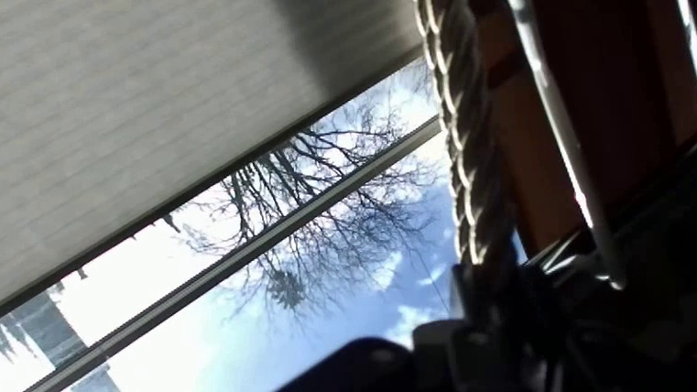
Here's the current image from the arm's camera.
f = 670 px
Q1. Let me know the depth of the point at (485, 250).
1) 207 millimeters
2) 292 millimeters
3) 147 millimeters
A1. 3

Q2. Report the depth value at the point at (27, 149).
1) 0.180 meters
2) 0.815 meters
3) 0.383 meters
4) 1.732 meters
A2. 2

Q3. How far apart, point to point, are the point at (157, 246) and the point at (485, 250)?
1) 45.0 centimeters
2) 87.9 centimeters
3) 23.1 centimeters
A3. 2

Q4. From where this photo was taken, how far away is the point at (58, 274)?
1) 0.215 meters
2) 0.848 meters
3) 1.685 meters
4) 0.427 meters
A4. 2

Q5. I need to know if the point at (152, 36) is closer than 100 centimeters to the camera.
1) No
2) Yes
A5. 2

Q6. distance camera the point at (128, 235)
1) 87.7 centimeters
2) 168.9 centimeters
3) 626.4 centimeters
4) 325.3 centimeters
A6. 1

